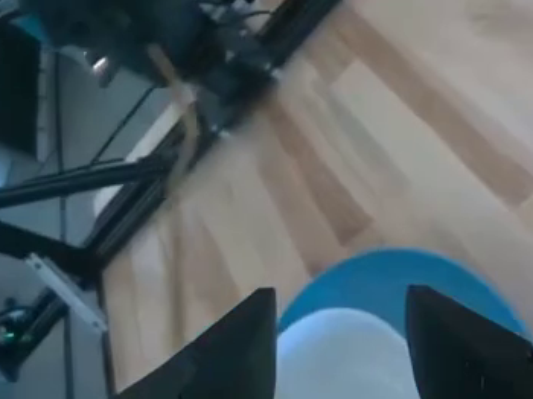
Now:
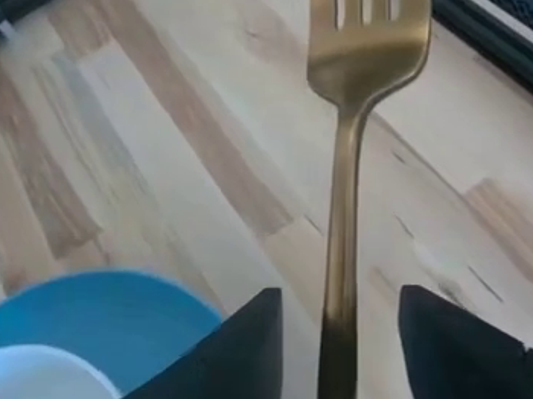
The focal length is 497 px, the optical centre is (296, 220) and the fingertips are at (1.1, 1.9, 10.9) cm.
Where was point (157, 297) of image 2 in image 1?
[422, 266]
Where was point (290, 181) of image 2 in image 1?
[532, 148]
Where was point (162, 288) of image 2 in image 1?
[425, 259]
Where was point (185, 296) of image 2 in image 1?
[444, 263]
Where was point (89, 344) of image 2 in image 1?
[376, 309]
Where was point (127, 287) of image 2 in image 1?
[396, 261]
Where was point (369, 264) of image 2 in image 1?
out of view
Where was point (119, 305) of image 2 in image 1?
[394, 276]
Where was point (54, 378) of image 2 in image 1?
[355, 331]
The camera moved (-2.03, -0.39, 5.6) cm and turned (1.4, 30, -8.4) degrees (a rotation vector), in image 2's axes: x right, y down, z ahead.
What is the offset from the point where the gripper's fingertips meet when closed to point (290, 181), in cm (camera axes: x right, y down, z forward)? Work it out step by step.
Same point in image 1: (532, 148)
Lens distortion: small, but there's too little parallax to triangulate reliably
Depth ≈ 36.4 cm
Right of the camera = (x − centre x) × depth ÷ focal length = (290 − 296) × 36.4 ÷ 497 = -0.4 cm
Down from the camera = (y − centre y) × depth ÷ focal length = (181 − 220) × 36.4 ÷ 497 = -2.9 cm
From the fingertips = (right, down, depth) − fingertips = (-0.4, -2.9, 36.4) − (1.1, 1.9, 10.9) = (-1.5, -4.8, 25.5) cm
Between the fingers? no
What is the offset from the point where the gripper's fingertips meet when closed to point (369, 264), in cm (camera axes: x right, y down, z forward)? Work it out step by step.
Same point in image 1: out of view, so can't triangulate
Depth ≈ 32.6 cm
Right of the camera = (x − centre x) × depth ÷ focal length = (369 − 296) × 32.6 ÷ 497 = 4.8 cm
Down from the camera = (y − centre y) × depth ÷ focal length = (264 − 220) × 32.6 ÷ 497 = 2.9 cm
From the fingertips = (right, down, depth) − fingertips = (4.8, 2.9, 32.6) − (1.1, 1.9, 10.9) = (3.7, 1.0, 21.7) cm
Between the fingers? no
